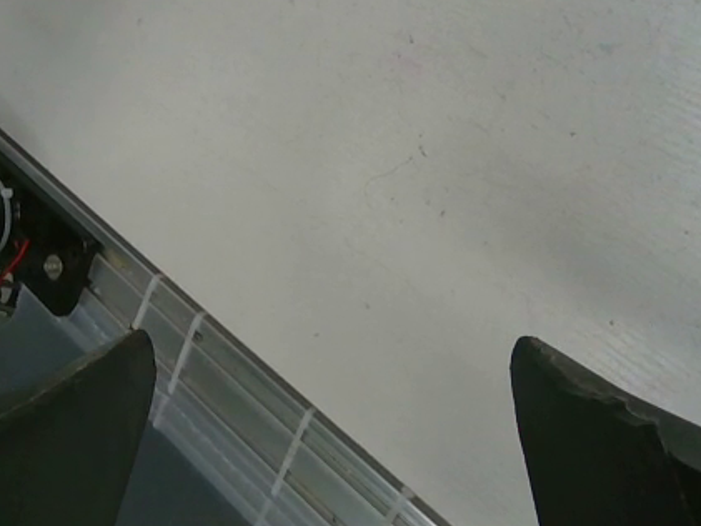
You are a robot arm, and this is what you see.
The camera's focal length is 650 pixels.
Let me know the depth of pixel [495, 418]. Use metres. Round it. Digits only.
0.32
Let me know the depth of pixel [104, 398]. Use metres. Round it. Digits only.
0.12
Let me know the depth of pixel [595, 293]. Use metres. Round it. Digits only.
0.29
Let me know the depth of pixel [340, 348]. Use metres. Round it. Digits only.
0.37
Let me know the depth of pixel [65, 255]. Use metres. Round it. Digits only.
0.48
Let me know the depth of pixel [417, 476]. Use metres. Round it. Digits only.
0.34
